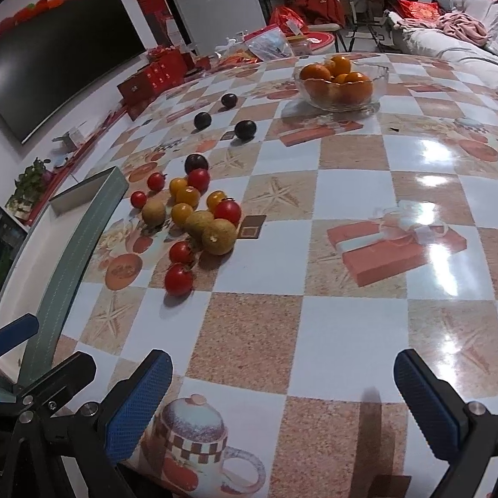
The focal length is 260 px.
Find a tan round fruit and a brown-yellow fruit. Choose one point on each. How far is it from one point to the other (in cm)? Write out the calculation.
Tan round fruit: pixel (220, 233), depth: about 18.2 cm
Brown-yellow fruit: pixel (196, 223), depth: about 19.6 cm
Offset across the image: about 2.5 cm
Depth offset = 19.6 - 18.2 = 1.4 cm
Total distance = sqrt(offset across the image^2 + depth offset^2) = sqrt(2.5^2 + 1.4^2) = 2.9 cm
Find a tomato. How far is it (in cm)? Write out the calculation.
Pixel: (177, 279)
Edges: (178, 263), (178, 296)
Size in the image = 296 - 263 = 33 px
Real size: about 2.3 cm
Depth = focal length * real size / size in the image = 260 * 2.3 / 33 = 18.1 cm
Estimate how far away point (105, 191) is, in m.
0.259
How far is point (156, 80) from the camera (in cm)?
161.8
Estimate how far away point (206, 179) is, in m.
0.239
